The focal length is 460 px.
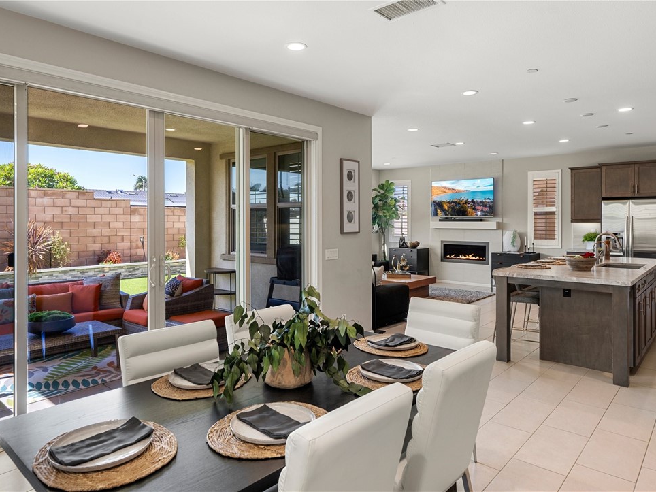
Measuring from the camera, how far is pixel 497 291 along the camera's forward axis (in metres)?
4.63

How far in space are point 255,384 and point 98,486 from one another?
32.0 inches

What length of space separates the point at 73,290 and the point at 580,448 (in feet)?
11.3

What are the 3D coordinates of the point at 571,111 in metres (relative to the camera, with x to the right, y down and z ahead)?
(2.77, -1.53, 5.29)

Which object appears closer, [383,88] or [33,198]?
[33,198]

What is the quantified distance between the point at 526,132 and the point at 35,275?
6.14 metres

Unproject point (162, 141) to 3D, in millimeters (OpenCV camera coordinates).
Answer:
(-1269, -803, 3530)

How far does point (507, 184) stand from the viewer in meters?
9.38

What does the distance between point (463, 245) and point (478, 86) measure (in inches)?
240

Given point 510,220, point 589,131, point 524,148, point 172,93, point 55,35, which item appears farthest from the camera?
point 510,220

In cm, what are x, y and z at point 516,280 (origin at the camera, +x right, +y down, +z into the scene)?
(185, 34, 456)

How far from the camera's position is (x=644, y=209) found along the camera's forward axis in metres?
7.10

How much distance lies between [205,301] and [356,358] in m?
2.07

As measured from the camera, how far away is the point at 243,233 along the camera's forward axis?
13.9 feet

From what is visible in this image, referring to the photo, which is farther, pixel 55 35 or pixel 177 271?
pixel 177 271

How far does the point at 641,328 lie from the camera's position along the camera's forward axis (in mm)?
4437

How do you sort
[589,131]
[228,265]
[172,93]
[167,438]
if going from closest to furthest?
1. [167,438]
2. [172,93]
3. [228,265]
4. [589,131]

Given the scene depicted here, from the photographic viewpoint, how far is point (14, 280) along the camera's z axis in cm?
283

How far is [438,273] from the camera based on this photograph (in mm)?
10413

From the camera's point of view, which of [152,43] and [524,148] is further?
[524,148]

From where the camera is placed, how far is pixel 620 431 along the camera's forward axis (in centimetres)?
307

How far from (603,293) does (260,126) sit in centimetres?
343

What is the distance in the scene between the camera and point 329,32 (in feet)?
10.1
